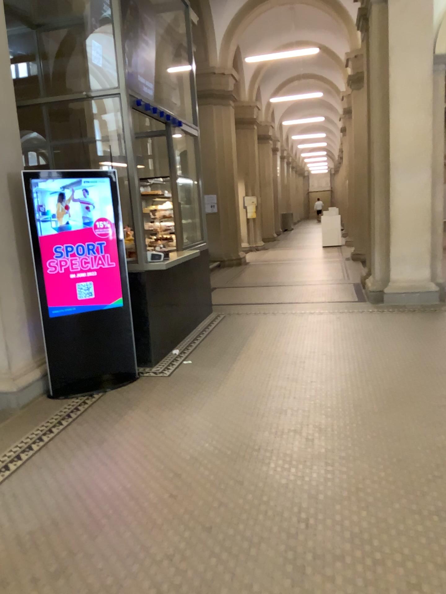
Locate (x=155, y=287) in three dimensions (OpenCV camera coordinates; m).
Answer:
(-0.66, -0.07, 4.75)

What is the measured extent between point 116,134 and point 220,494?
3.17m

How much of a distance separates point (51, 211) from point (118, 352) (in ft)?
4.45

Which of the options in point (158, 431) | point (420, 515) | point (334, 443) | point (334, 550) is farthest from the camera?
point (158, 431)

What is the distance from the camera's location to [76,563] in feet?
6.82

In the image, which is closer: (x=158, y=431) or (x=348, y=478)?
(x=348, y=478)

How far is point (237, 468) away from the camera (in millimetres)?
2748

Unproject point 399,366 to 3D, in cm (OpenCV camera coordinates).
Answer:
(149, 61, 418)

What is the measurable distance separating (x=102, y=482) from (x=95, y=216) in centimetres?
226

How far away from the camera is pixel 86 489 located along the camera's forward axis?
264 centimetres

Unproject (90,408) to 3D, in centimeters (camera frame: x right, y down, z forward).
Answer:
(-102, 86, 375)

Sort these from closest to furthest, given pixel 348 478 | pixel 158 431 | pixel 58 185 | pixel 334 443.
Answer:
pixel 348 478, pixel 334 443, pixel 158 431, pixel 58 185

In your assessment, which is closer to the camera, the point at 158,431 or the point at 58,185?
the point at 158,431

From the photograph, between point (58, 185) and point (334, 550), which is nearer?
point (334, 550)

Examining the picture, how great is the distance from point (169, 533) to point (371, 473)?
1106 millimetres

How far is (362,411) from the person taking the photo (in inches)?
133

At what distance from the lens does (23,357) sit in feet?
13.2

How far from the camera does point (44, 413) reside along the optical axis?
12.3 feet

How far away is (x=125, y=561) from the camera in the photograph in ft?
6.80

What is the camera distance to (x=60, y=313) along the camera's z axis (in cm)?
405

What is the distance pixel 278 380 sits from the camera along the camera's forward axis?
4.08 meters

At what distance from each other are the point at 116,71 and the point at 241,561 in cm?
383

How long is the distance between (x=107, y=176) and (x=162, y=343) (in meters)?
1.70
